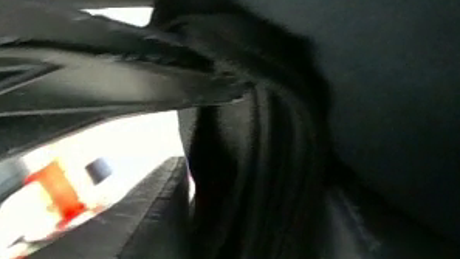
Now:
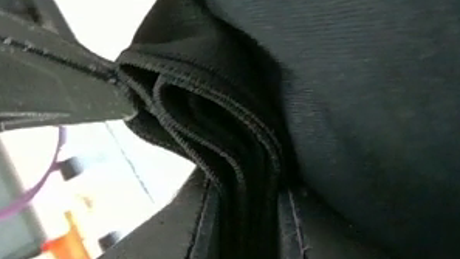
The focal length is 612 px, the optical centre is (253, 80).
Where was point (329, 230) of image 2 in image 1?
on the gripper
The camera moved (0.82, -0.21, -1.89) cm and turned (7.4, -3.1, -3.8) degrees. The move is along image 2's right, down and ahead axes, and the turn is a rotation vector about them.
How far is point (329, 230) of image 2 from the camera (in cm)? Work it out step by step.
Match in image 1: it moves with the camera, so can't triangulate
Estimated depth ~ 9.4 cm
